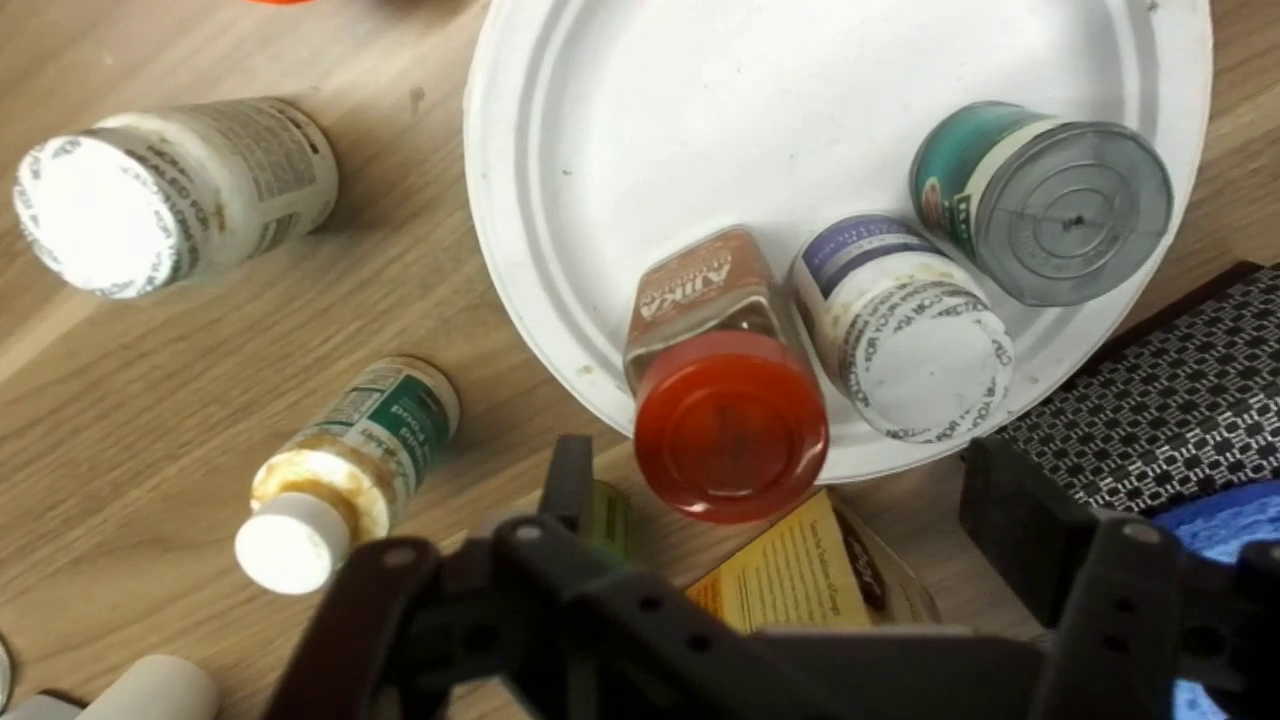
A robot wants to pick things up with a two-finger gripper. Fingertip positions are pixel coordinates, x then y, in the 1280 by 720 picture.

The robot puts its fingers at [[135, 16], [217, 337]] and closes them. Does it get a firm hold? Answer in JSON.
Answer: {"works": true}

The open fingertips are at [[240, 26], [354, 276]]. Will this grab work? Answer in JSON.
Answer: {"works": false, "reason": "misses"}

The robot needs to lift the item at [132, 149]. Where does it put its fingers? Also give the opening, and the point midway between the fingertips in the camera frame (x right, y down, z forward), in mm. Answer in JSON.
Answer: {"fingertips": [[117, 66], [239, 305]], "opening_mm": 67, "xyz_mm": [-126, -47, 201]}

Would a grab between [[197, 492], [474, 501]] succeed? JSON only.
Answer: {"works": true}

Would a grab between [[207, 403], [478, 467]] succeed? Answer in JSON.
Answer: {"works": false, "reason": "slips"}

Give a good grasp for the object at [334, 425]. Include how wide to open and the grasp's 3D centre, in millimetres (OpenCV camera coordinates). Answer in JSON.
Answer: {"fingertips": [[318, 404], [344, 554]], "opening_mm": 53, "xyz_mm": [-94, 36, 221]}

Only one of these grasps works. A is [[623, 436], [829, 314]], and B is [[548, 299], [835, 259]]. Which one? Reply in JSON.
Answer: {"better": "A", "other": "slips"}

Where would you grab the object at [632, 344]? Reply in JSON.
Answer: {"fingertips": [[586, 398], [859, 373]]}

